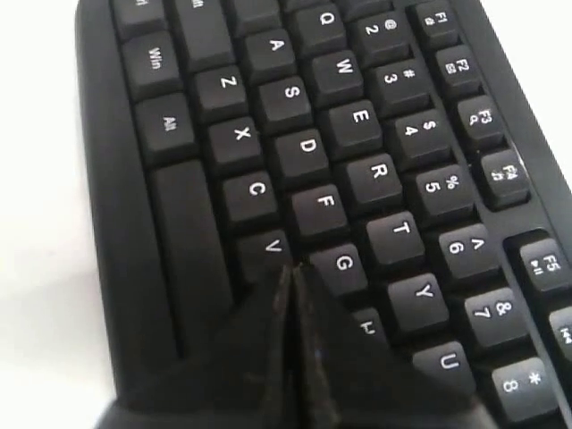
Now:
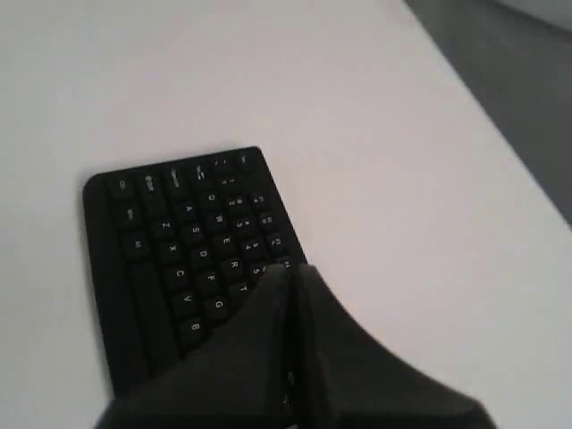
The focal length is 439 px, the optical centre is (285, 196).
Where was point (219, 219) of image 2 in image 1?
[344, 67]
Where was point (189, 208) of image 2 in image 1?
[277, 45]
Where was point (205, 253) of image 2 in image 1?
[311, 144]
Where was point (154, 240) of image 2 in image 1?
[204, 116]
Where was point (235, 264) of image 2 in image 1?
[381, 169]
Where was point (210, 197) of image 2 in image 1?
[324, 19]
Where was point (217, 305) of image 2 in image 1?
[341, 264]
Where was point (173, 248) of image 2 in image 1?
[244, 132]
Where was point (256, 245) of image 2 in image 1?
[430, 125]
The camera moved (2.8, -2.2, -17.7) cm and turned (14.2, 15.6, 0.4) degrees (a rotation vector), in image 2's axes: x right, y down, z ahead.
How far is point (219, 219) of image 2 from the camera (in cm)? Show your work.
Same point in image 1: (344, 67)
Lens distortion: small
With the camera's turn undone = (344, 67) rotated by (-14.2, -15.6, -0.4) degrees = (223, 180)
Shift in y = 180 - 219 = -39 px
Pixels from centre = 180 - 196 = -16 px
Depth = (focal length * move down - pixels from centre * move ahead) / shift = (439 * (-2.2) - (-16) * (-17.7)) / (-39) = (-965.8 - 283.2) / (-39) = -1249 / (-39) = 32.0 cm
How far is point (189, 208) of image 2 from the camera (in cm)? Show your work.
Same point in image 1: (277, 45)
Lens distortion: small
With the camera's turn undone = (277, 45) rotated by (-14.2, -15.6, -0.4) degrees = (156, 157)
Shift in y = 157 - 208 = -51 px
Pixels from centre = 157 - 196 = -39 px
Depth = (focal length * move down - pixels from centre * move ahead) / shift = (439 * (-2.2) - (-39) * (-17.7)) / (-51) = (-965.8 - 690.3) / (-51) = -1656.1 / (-51) = 32.5 cm
